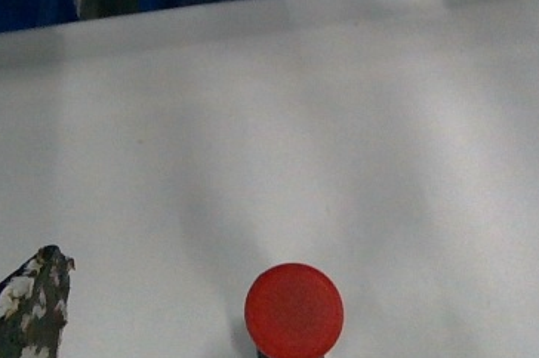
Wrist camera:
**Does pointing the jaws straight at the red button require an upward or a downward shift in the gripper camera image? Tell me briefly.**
Down, in its own frame.

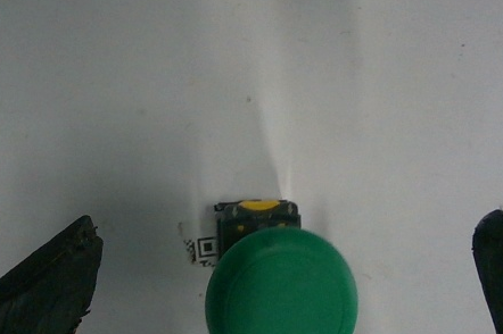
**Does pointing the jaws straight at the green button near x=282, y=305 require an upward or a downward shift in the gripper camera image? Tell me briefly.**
Down, in its own frame.

